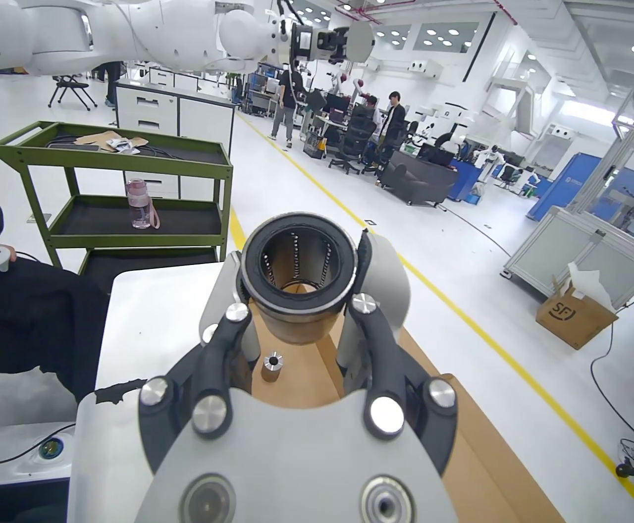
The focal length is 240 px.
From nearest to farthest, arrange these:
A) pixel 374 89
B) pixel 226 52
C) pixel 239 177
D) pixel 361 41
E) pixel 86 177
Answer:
pixel 361 41 < pixel 226 52 < pixel 86 177 < pixel 239 177 < pixel 374 89

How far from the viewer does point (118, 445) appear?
334 mm

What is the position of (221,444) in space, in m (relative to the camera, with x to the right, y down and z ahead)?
(-0.020, 0.044, 0.051)

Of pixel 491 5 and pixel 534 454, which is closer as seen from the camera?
pixel 534 454

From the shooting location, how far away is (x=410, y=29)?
5.194 m

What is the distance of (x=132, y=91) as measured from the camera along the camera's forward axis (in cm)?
131.4

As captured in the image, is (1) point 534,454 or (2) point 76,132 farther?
(1) point 534,454

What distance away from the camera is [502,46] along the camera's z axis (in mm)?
4089

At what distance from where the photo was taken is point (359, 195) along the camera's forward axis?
3212 mm

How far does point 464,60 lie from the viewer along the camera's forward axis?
469.7cm

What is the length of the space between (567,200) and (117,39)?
17.959 ft

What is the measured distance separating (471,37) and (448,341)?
637.6 cm

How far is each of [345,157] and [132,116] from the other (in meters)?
3.373

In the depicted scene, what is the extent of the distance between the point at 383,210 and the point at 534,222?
3.292m

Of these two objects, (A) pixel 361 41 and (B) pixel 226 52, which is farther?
(B) pixel 226 52

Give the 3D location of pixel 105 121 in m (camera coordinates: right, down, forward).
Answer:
(-2.850, -1.778, 3.108)

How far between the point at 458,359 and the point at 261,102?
6352mm

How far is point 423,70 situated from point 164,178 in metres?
6.156

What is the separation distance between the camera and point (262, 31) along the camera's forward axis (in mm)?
406

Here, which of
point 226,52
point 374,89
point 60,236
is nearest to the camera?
point 226,52

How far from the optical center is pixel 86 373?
19.91 inches

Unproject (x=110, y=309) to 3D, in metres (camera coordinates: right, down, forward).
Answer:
(-0.449, 0.136, 0.510)

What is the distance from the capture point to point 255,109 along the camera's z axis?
5.787m
